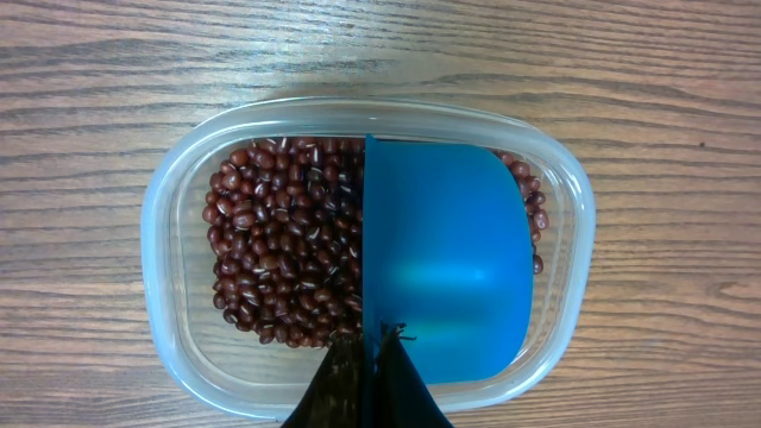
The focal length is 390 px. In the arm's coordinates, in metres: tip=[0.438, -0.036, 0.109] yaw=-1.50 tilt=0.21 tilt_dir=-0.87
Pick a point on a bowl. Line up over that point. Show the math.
Bowl: pixel (215, 372)
Going straight down, the gripper lands at: (352, 255)
Offset right in the image ~ -0.054 m
Offset up in the image ~ -0.041 m
Image right, in the arm's axes = (cos(yaw), sin(yaw)) = (cos(-1.50), sin(-1.50)) = (0.071, -0.997)
Image up, in the arm's axes = (-sin(yaw), cos(yaw)) = (0.997, 0.071)
Move = offset right * image right + offset up * image up = -0.054 * (0.071, -0.997) + (-0.041) * (0.997, 0.071) = (-0.045, 0.051) m
New position = tip + move = (0.438, -0.036) + (-0.045, 0.051) = (0.393, 0.015) m
Length of the move = sqrt((-0.045)**2 + 0.051**2) = 0.068 m
Already lined up (within 0.02 m)? 0.068 >= 0.02, so no
